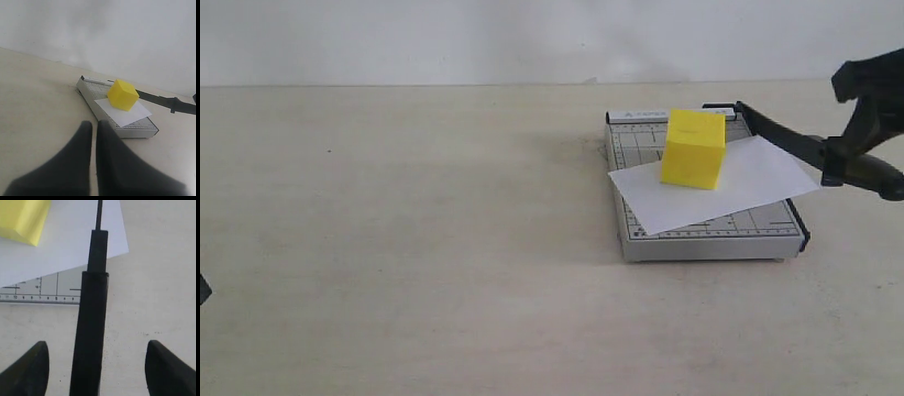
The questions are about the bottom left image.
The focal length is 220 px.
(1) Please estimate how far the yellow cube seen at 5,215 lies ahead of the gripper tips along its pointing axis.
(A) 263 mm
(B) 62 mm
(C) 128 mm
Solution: C
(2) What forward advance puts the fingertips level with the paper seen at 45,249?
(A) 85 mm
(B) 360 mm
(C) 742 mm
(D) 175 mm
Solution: D
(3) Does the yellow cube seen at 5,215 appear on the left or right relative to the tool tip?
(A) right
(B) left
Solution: B
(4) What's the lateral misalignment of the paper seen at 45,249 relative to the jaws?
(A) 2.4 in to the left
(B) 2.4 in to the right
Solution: A
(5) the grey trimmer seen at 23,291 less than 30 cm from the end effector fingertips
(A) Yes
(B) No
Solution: A
